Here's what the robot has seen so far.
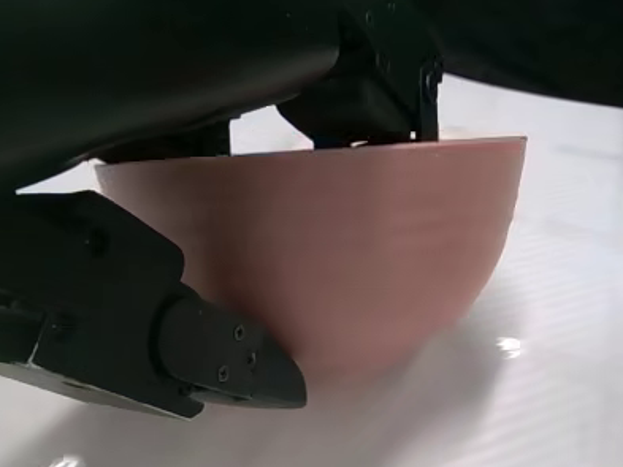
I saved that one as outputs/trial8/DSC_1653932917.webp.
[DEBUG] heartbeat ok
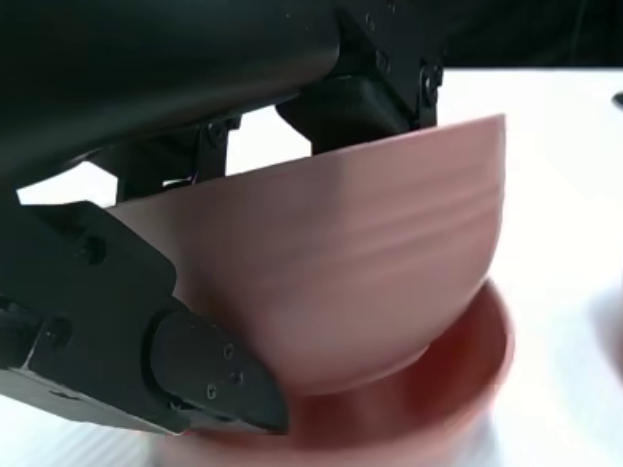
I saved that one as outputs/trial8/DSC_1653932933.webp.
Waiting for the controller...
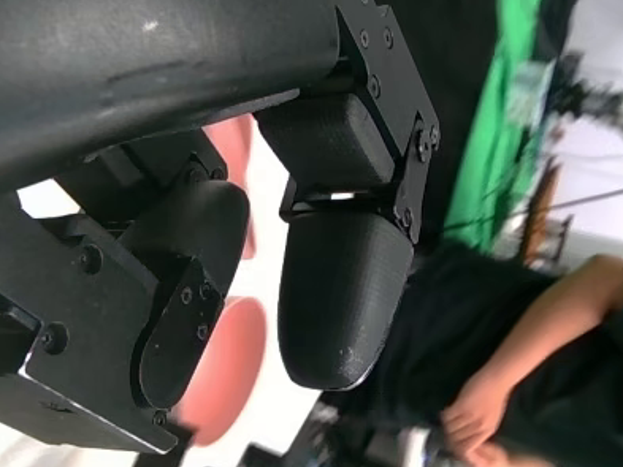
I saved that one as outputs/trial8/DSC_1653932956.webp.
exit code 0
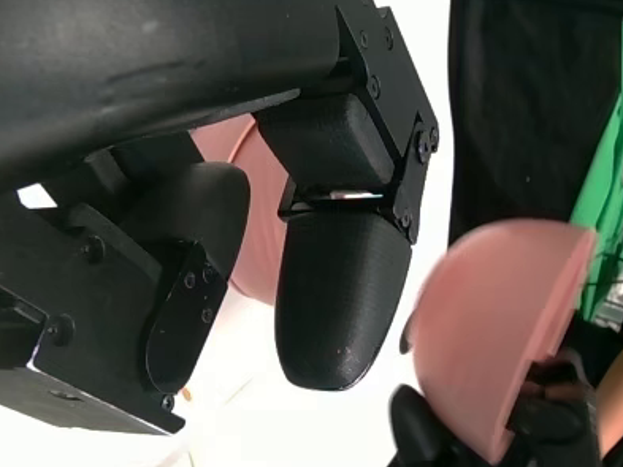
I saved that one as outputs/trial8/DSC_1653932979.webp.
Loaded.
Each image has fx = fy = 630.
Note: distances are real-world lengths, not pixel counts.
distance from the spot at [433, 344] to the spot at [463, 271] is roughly 3.8 cm
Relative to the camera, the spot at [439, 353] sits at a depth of 27.5 cm.
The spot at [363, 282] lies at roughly 11.9 cm from the camera.
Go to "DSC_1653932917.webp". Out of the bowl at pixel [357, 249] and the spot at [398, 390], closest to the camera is the bowl at pixel [357, 249].
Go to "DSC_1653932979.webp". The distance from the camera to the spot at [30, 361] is 8.3 cm.
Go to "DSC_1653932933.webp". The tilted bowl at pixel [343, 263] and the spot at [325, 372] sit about 2.8 cm from each other.
